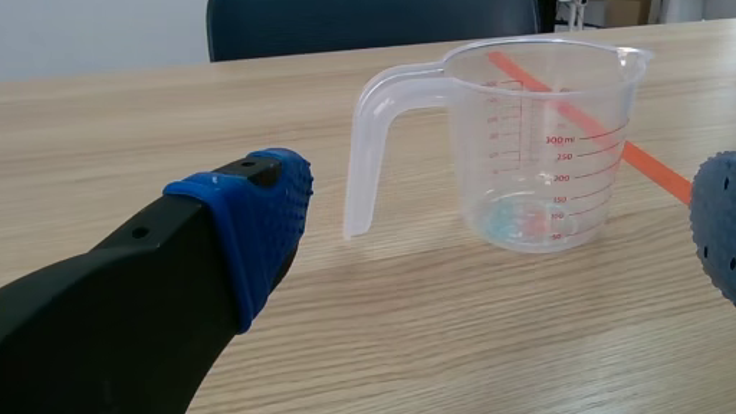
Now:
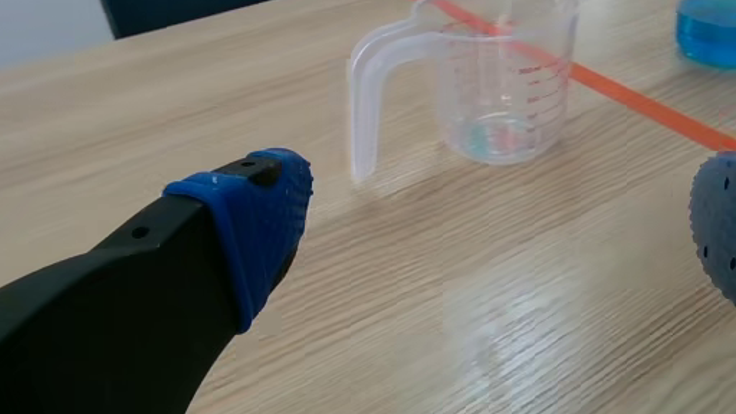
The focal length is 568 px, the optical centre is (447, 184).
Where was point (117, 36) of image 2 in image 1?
[212, 59]
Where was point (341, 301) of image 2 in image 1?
[263, 373]
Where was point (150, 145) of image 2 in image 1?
[170, 159]
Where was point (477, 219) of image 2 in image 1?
[467, 310]
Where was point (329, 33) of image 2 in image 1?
hidden
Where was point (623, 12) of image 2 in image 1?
[724, 111]
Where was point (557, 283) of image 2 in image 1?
out of view
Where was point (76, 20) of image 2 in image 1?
hidden
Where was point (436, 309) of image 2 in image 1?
out of view
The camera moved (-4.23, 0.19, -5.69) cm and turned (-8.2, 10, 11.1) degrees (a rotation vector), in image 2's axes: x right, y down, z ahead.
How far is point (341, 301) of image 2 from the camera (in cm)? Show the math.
Match in image 1: (263, 373)
Lens distortion: small
Without the rotation = (263, 373) rotated by (8.2, -10, -11.1) degrees = (191, 338)
Disparity in x = 191 − 341 = -150 px
Pixels from centre = 191 − 447 = -256 px
Depth = (focal length × move right − pixels from centre × move ahead) / disparity = (568 × (-4.23) − (-256) × (-5.69)) / (-150) = (-2402.64 − 1456.64) / (-150) = -3859.28 / (-150) = 25.7 cm
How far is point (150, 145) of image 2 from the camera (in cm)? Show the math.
Match in image 1: (170, 159)
Lens distortion: small
Without the rotation = (170, 159) rotated by (8.2, -10, -11.1) degrees = (23, 141)
Disparity in x = 23 − 150 = -127 px
Pixels from centre = 23 − 447 = -424 px
Depth = (focal length × move right − pixels from centre × move ahead) / disparity = (568 × (-4.23) − (-424) × (-5.69)) / (-127) = (-2402.64 − 2412.56) / (-127) = -4815.2 / (-127) = 37.9 cm
